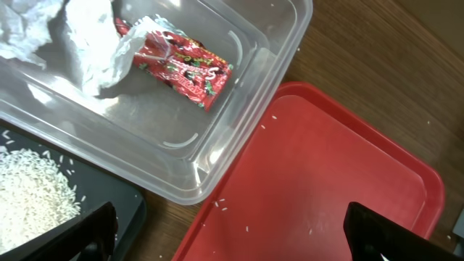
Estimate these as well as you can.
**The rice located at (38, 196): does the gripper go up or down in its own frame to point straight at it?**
Down.

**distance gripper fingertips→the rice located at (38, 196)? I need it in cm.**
Approx. 24.4 cm.

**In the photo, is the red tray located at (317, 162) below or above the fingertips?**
Above.

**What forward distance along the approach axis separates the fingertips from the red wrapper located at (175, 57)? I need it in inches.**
Approx. 6.7 in.

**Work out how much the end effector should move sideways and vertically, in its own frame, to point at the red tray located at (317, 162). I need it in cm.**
Right 10.8 cm and down 9.4 cm.

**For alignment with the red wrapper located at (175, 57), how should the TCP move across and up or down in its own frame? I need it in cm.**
Left 5.7 cm and up 3.5 cm.

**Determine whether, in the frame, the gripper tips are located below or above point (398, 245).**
Above.

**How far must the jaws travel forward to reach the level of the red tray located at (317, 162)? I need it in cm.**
Approx. 17.8 cm.

